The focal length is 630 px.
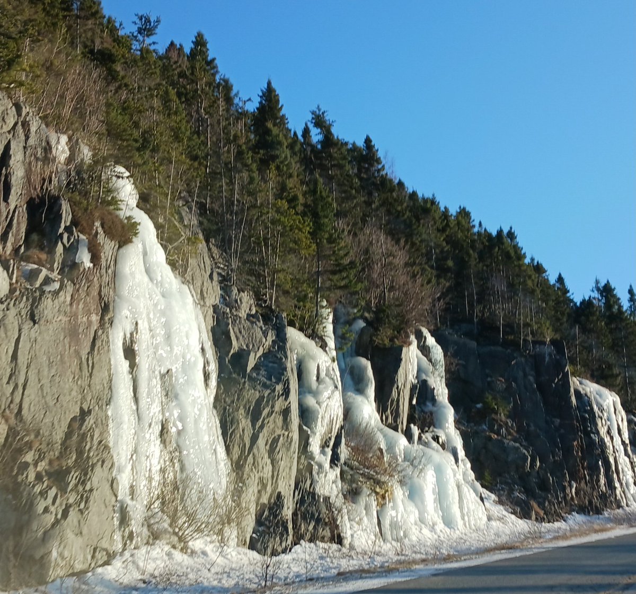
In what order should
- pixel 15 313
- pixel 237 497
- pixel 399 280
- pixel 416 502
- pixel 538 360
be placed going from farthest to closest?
1. pixel 538 360
2. pixel 399 280
3. pixel 416 502
4. pixel 237 497
5. pixel 15 313

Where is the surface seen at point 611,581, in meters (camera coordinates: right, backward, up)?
(5.30, -11.34, -5.13)

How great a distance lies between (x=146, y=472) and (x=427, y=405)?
1930cm

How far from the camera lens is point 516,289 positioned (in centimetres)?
4625

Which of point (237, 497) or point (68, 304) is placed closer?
point (68, 304)

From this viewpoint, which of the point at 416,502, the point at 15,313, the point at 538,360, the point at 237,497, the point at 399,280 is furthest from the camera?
the point at 538,360

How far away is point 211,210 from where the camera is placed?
997 inches

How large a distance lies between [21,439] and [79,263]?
398cm

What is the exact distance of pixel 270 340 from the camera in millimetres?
19172

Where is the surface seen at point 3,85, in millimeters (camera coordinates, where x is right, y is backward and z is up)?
(-6908, -13797, 4644)

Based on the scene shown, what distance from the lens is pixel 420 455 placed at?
24.1 m

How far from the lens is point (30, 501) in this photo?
10211mm

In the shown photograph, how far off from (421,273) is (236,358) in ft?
69.7

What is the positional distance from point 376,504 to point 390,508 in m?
0.71

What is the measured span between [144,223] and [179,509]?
23.4 ft

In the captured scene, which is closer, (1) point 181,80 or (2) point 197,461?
(2) point 197,461

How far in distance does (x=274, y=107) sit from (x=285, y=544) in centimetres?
3336

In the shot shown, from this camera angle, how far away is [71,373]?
11.7 m

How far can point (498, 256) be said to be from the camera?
4806cm

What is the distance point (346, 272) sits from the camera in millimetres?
26750

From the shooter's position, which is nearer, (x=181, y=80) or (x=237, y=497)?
(x=237, y=497)

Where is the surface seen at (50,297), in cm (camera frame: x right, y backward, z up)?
(-504, -1182, 0)

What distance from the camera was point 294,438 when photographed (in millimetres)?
17875
